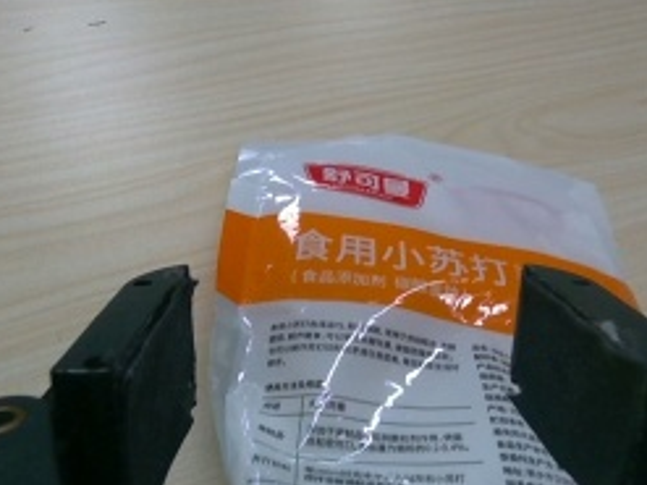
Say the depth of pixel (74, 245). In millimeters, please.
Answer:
197 mm
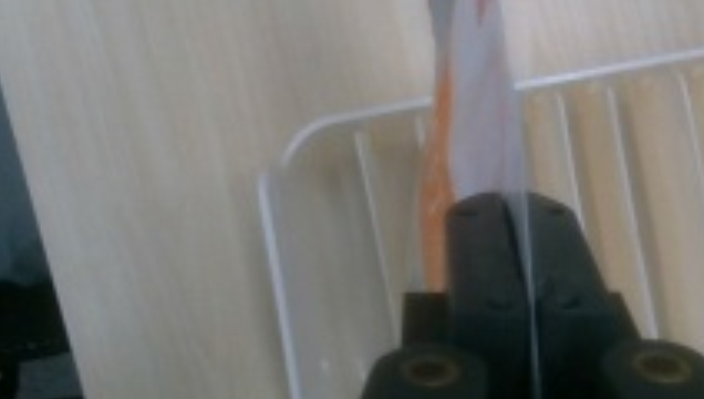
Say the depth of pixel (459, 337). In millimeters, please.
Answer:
83 mm
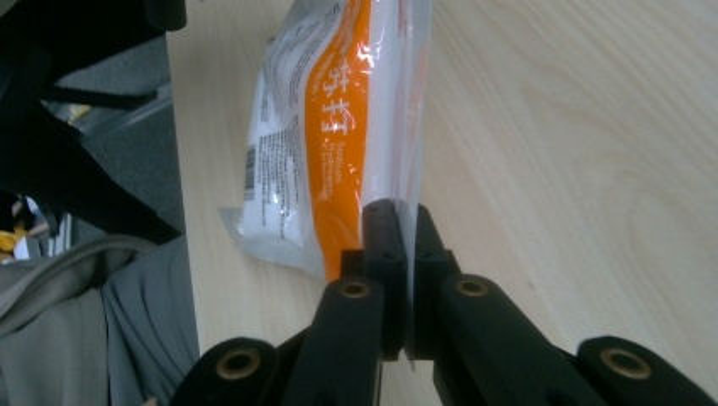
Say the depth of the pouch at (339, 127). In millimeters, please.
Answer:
139 mm
